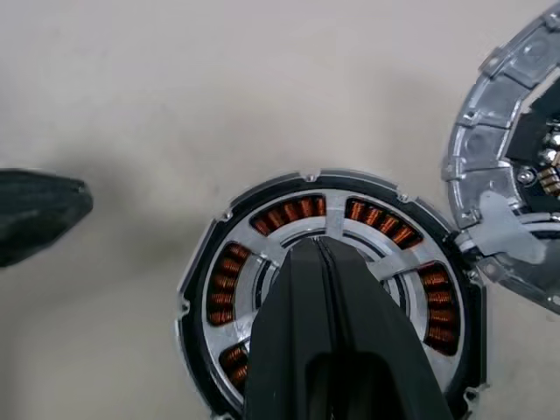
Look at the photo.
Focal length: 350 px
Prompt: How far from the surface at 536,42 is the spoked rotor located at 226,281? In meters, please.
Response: 0.120 meters

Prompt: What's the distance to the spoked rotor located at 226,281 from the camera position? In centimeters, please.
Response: 10.6 centimeters

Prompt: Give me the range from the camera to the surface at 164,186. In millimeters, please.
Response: 151 millimeters

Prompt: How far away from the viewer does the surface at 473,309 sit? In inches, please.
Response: 3.9 inches

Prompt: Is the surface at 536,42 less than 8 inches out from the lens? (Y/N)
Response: Y

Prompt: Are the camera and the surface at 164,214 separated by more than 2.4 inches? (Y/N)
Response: Y

